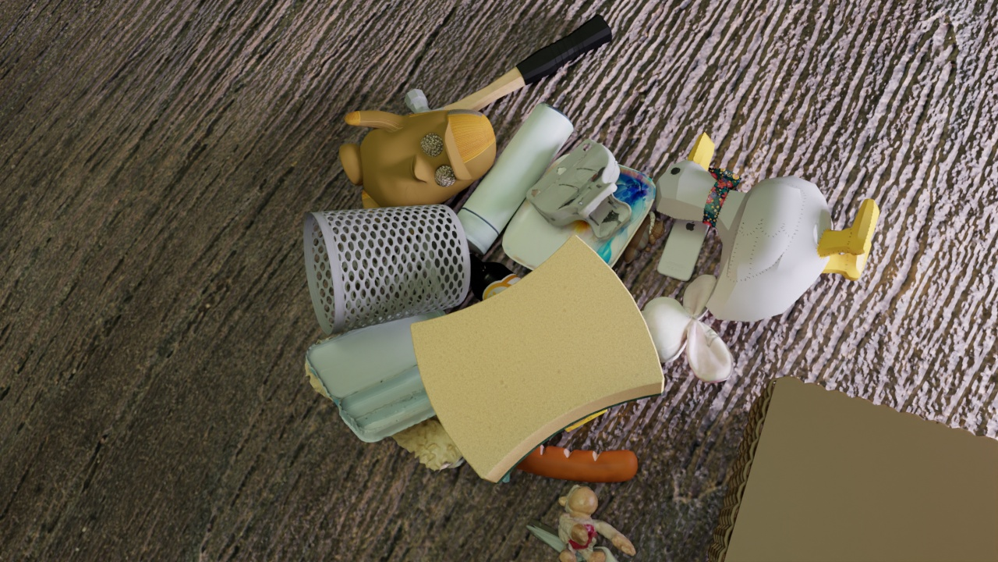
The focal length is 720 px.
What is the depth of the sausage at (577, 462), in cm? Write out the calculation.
Edges: (521, 461), (638, 468)
Real size parallel to the image plane ≈ 14.7 cm
Size in pixels = sqrt((638 - 521)^2 + (468 - 461)^2) = 117 px
Distance from the camera = focal length * real size / size in pixels = 720 * 14.7 / 117 = 90.5 cm
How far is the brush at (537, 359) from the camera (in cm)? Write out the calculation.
Edges: (436, 413), (636, 304)
Real size parallel to the image plane ≈ 26.0 cm
Size in pixels = sqrt((636 - 436)^2 + (413 - 304)^2) = 228 px
Distance from the camera = focal length * real size / size in pixels = 720 * 26.0 / 228 = 82.1 cm
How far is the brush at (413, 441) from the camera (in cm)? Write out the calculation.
Edges: (305, 358), (461, 464)
Real size parallel to the image plane ≈ 25.6 cm
Size in pixels = sqrt((461 - 305)^2 + (464 - 358)^2) = 189 px
Distance from the camera = focal length * real size / size in pixels = 720 * 25.6 / 189 = 97.5 cm
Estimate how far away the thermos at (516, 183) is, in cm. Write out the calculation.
Edges: (560, 111), (467, 240)
Real size parallel to the image plane ≈ 22.7 cm
Size in pixels = sqrt((560 - 467)^2 + (240 - 111)^2) = 159 px
Distance from the camera = focal length * real size / size in pixels = 720 * 22.7 / 159 = 102.8 cm
